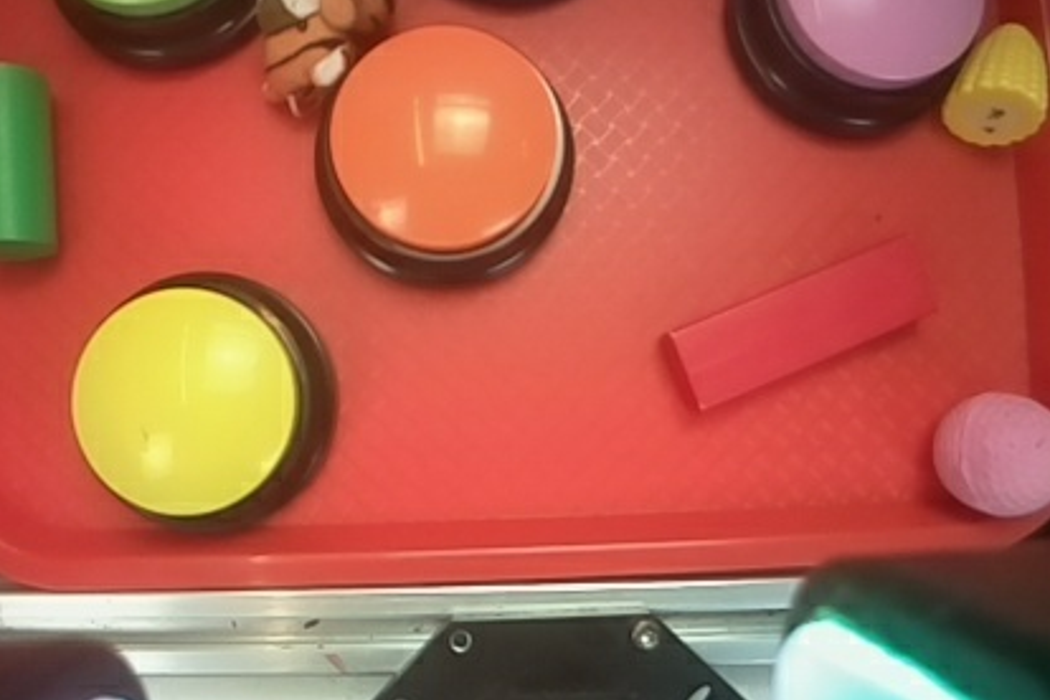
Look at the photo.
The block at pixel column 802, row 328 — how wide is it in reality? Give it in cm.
Approx. 3 centimeters.

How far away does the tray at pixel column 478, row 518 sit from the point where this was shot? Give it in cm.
Approx. 29 centimeters.

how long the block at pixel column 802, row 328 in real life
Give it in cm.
Approx. 10 centimeters.

